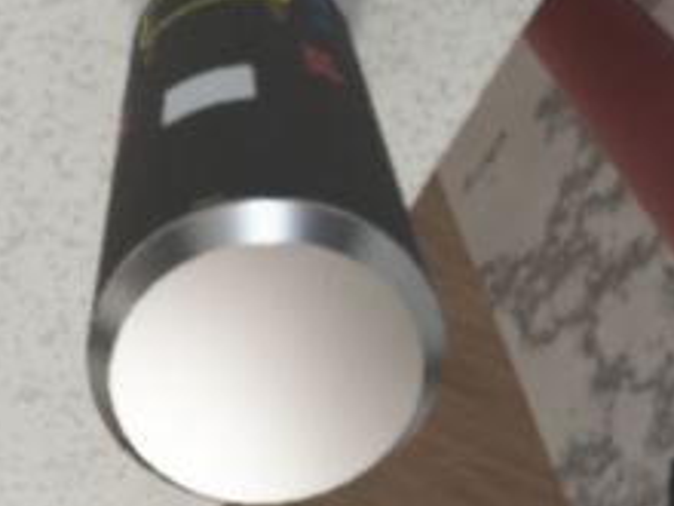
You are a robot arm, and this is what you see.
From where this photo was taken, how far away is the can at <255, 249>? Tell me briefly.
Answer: The z-distance from the camera to the can at <255, 249> is 6.8 in.
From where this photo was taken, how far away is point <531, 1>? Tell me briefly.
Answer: Point <531, 1> appears at a camera distance of 11.8 in.
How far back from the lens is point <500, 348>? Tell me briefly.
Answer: The depth of point <500, 348> is 56.0 in.
